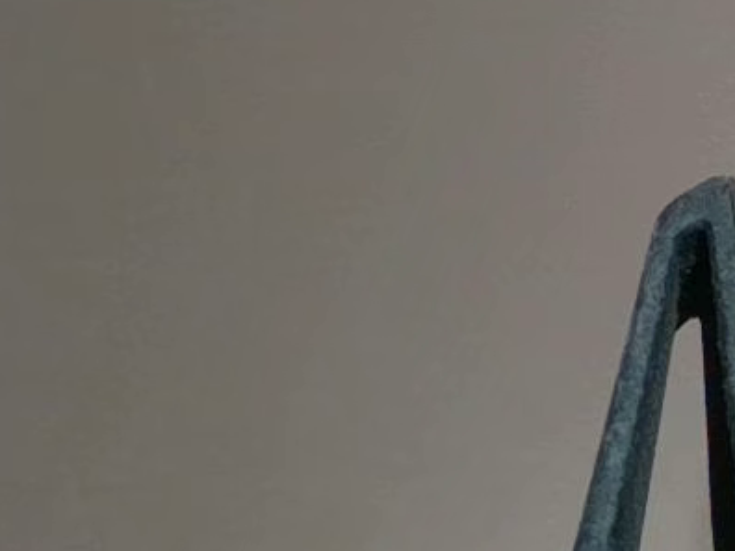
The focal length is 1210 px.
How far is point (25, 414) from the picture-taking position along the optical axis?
58.7cm

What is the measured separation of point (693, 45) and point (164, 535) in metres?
0.367

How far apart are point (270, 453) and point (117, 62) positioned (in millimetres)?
215

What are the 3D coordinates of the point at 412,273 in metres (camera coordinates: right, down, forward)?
(0.021, -0.001, 0.523)

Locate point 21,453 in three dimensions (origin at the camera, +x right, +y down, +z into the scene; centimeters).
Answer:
(-15.4, 8.2, 60.4)

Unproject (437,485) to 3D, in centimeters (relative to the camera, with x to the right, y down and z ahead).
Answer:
(3.7, 10.5, 61.0)

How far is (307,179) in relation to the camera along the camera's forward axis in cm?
49.4

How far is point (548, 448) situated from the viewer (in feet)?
1.939

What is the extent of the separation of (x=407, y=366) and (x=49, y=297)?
0.152m

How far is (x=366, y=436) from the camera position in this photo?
58.9cm

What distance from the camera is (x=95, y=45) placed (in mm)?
461

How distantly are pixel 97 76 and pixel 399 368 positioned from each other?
0.183 meters

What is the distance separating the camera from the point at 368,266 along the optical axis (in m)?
0.521

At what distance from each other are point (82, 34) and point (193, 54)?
3.8cm

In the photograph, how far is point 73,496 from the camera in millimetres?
623

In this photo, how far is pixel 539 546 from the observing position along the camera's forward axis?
2.104 ft

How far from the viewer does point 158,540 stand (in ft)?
2.118

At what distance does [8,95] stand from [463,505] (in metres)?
0.292
